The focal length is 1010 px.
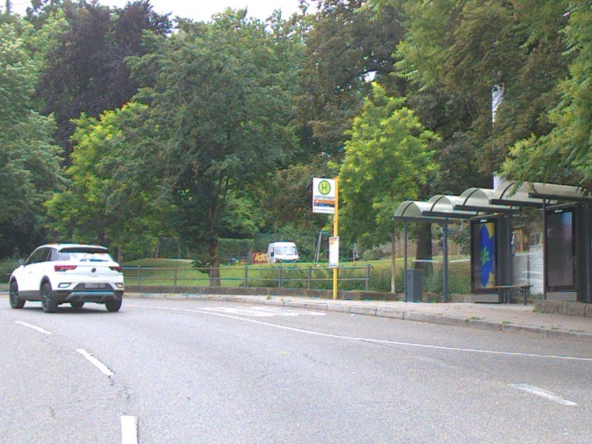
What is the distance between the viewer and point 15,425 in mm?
9155

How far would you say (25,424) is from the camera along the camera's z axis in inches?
365

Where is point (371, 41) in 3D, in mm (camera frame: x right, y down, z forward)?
(3391, -7687, 45182)

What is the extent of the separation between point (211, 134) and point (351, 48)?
11.0 metres

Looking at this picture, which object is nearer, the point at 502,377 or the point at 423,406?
the point at 423,406

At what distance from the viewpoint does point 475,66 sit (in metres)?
21.4

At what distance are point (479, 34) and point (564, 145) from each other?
172 inches

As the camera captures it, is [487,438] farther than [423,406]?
No

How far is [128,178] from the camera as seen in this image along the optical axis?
1561 inches

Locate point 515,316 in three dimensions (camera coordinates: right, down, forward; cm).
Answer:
(450, 185, 2049)

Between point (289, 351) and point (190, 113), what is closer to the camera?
point (289, 351)

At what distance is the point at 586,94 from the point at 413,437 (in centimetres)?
1021

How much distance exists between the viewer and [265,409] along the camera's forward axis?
10.1 meters

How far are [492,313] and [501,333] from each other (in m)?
3.00

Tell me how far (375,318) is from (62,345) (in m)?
8.15

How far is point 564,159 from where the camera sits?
17523mm

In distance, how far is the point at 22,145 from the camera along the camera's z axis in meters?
51.2

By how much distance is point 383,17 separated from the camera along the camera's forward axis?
15.6 meters

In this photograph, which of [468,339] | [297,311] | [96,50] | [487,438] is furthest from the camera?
[96,50]

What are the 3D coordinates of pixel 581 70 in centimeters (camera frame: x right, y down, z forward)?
(499, -253, 1742)

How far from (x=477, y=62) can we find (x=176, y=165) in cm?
1992

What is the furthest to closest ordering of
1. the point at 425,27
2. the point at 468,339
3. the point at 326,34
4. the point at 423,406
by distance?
1. the point at 326,34
2. the point at 468,339
3. the point at 425,27
4. the point at 423,406

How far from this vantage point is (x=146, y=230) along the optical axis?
4557 cm
